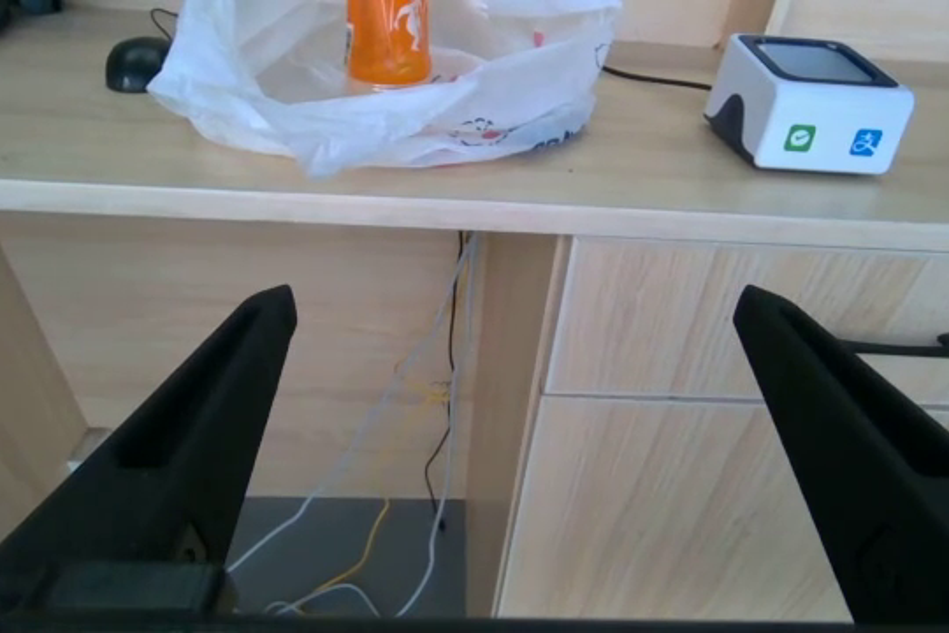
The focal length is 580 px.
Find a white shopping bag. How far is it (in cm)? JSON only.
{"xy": [420, 123], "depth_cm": 30.3}
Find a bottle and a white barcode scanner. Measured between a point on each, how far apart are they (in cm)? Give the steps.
Bottle: at (391, 29), depth ≈ 42.6 cm
White barcode scanner: at (807, 111), depth ≈ 37.6 cm
Gap across the image ≈ 29.3 cm
Depth gap = 42.6 - 37.6 = 5.0 cm
Distance = sqrt(gap across the image^2 + depth gap^2) = sqrt(29.3^2 + 5.0^2) = 29.7 cm
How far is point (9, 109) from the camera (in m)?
0.407
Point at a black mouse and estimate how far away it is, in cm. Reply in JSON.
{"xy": [136, 58], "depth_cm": 45.6}
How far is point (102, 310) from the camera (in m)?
0.951
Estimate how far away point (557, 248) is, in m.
0.360
